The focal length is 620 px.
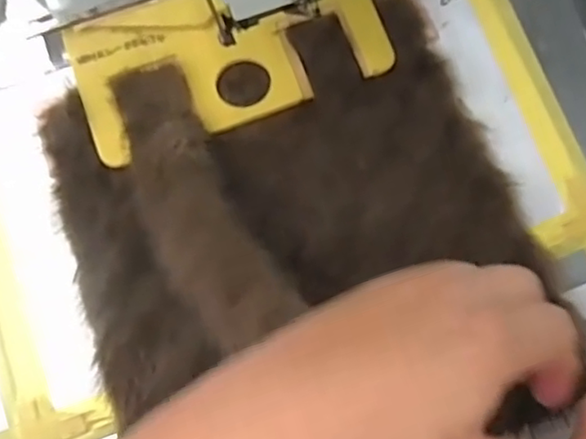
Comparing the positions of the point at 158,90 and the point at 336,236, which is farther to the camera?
the point at 158,90

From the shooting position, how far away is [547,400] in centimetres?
25.1

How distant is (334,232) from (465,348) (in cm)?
14.8

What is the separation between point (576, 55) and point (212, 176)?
0.236 meters

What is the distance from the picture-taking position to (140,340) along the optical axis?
35.1cm

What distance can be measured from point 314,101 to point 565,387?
216 millimetres

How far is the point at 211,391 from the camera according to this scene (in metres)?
0.222

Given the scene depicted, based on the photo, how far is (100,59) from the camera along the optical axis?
0.395m

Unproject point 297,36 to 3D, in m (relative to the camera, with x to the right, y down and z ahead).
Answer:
(0.005, -0.111, 0.387)

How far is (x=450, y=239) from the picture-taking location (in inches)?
13.00

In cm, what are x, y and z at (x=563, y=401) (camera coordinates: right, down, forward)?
(11.6, 7.8, 24.9)

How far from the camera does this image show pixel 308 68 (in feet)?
1.253

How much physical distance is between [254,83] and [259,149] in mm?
44

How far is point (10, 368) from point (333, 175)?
0.207 m

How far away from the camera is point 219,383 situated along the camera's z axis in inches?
8.81

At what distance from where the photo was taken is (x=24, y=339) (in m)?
0.374

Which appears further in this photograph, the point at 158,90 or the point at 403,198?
the point at 158,90

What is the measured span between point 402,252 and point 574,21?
19.3 cm

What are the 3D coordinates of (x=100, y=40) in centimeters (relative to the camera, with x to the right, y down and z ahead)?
(-11.1, -10.7, 40.0)

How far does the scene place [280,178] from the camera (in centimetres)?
36.1
